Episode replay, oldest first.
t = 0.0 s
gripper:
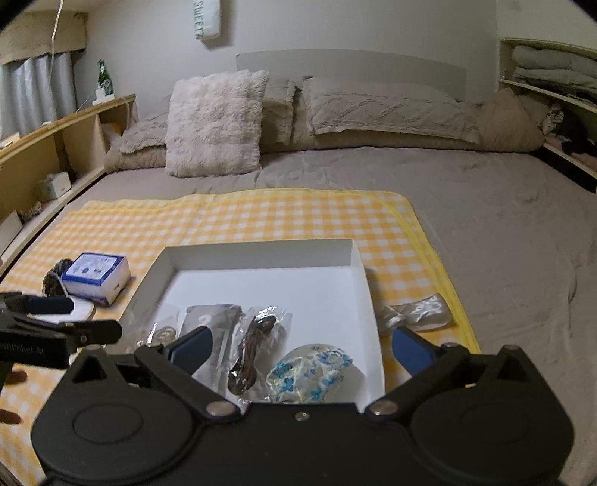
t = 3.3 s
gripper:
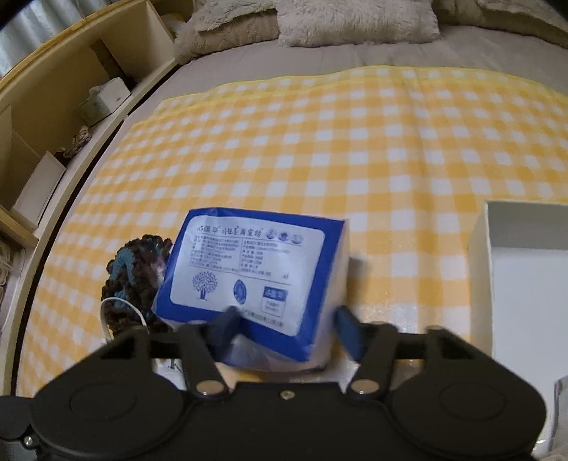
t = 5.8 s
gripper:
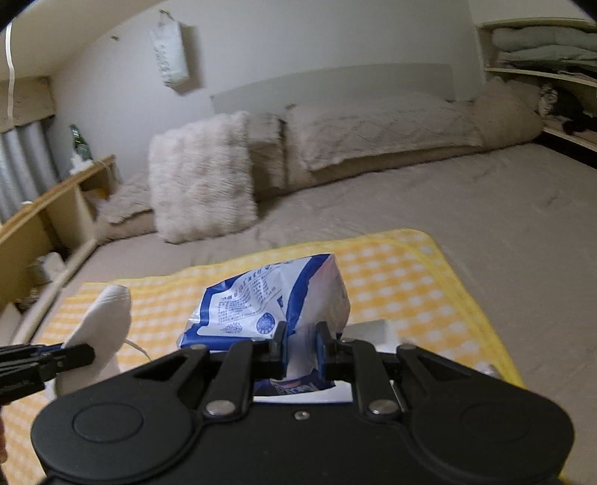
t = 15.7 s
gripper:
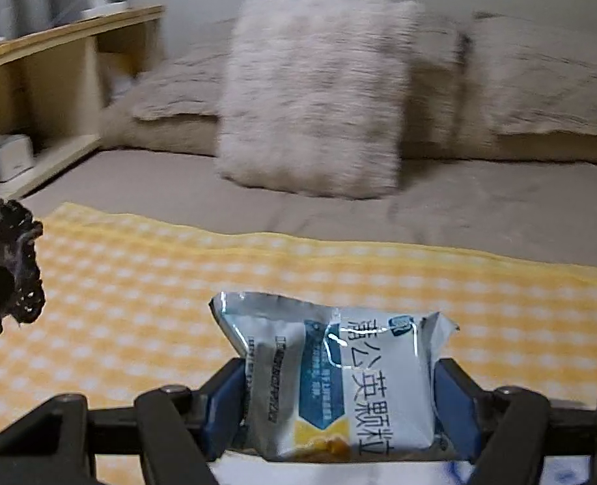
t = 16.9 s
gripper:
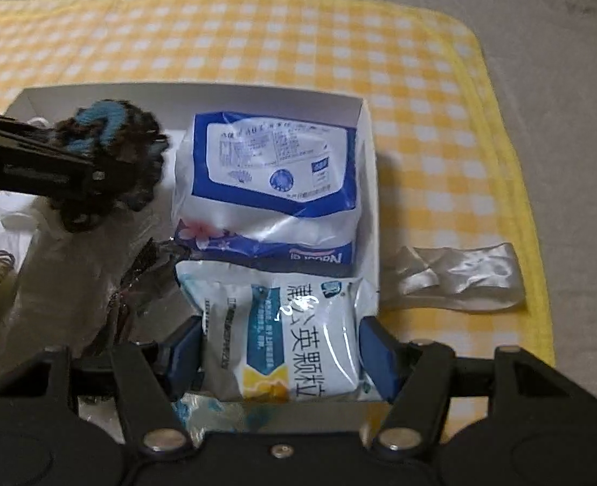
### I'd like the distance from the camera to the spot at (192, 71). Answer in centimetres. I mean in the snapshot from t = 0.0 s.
102.5

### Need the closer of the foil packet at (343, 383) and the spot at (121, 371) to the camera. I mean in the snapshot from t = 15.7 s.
foil packet at (343, 383)

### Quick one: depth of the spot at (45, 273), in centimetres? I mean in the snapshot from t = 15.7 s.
64.4

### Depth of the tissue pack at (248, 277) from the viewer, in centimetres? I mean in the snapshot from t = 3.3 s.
14.3

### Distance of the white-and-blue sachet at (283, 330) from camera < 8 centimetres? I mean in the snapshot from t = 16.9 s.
no

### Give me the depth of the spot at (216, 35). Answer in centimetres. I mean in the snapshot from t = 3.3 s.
52.6

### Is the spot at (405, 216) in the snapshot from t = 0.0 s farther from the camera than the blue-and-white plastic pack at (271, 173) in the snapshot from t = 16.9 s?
yes

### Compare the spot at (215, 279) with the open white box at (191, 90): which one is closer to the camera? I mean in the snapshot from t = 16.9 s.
spot at (215, 279)

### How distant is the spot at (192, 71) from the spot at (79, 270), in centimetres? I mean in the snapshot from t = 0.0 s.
113.2

